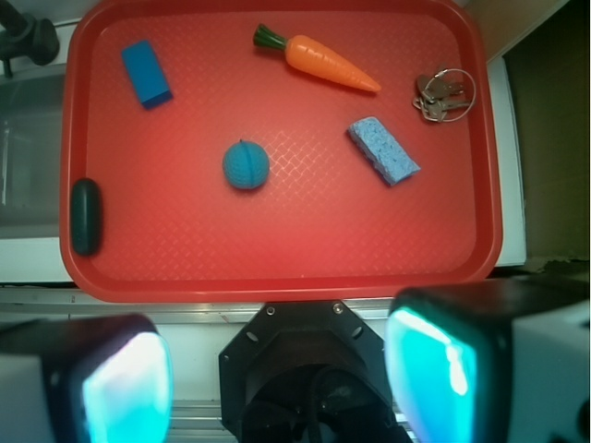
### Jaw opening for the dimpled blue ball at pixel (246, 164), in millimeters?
38mm

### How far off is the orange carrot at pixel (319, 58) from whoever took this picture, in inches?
10.7in

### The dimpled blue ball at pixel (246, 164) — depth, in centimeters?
25.3cm

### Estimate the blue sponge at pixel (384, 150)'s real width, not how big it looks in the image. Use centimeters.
2.9cm

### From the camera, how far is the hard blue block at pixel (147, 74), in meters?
0.274m

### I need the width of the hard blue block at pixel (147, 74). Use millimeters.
30mm

